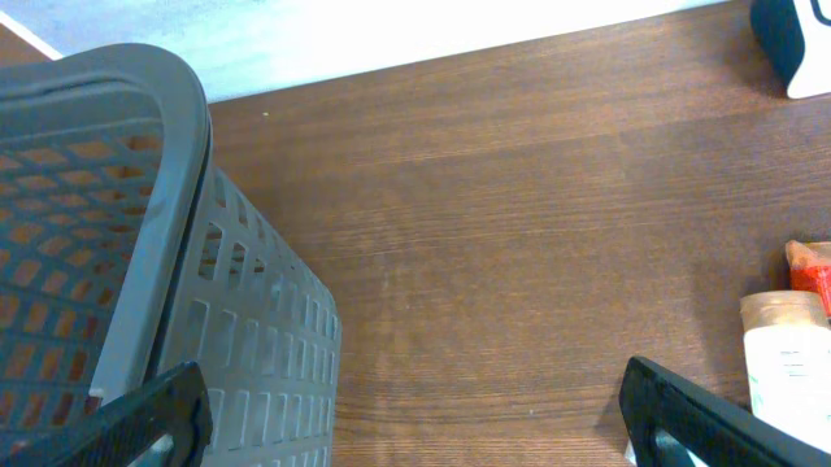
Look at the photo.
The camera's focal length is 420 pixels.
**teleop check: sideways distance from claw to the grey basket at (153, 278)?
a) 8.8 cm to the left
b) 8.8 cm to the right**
a

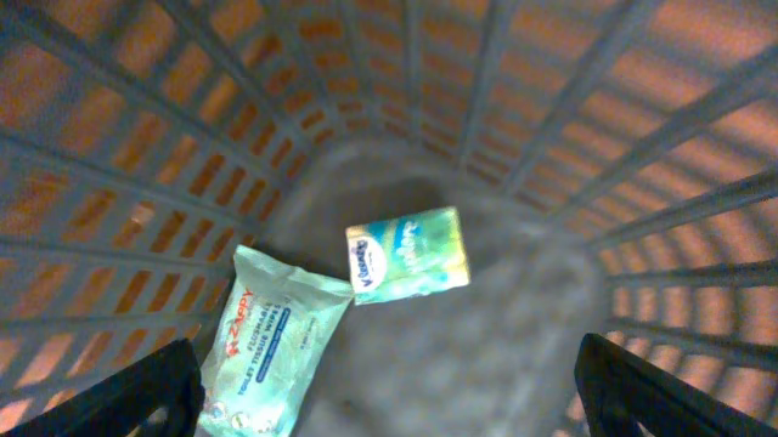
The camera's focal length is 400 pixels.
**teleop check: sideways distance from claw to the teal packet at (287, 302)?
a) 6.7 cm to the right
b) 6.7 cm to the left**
b

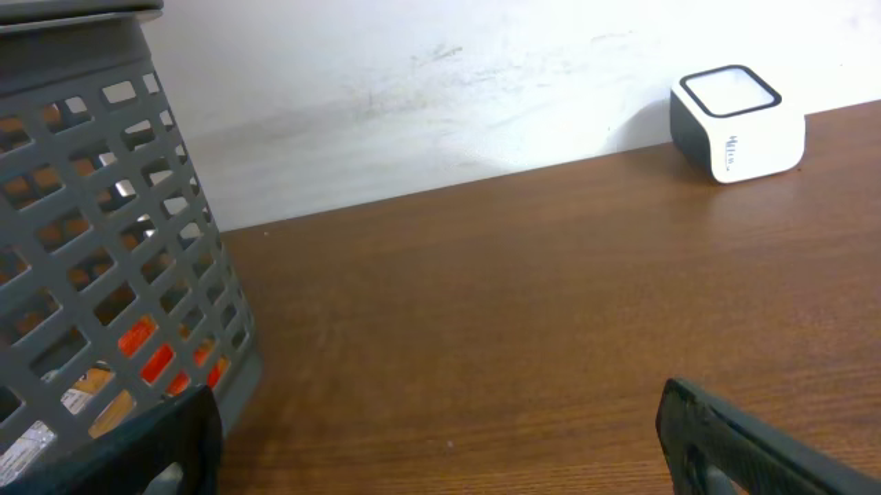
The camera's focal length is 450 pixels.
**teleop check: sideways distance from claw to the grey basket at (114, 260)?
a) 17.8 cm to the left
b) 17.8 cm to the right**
a

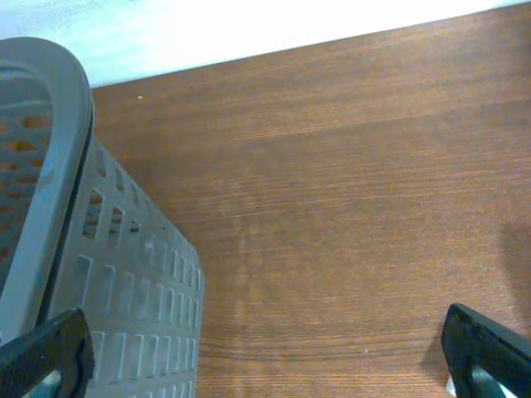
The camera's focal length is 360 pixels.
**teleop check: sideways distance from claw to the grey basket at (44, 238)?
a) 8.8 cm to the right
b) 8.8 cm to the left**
b

